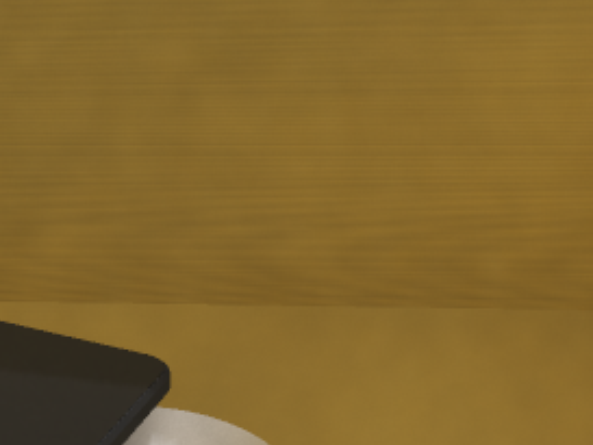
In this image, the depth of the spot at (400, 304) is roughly 47.4 centimetres.
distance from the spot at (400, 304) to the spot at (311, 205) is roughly 7.0 centimetres
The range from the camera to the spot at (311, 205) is 43.0 centimetres.
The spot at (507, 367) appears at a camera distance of 45.3 centimetres.
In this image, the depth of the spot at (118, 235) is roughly 45.2 centimetres.
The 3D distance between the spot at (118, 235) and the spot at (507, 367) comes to 15.9 centimetres.
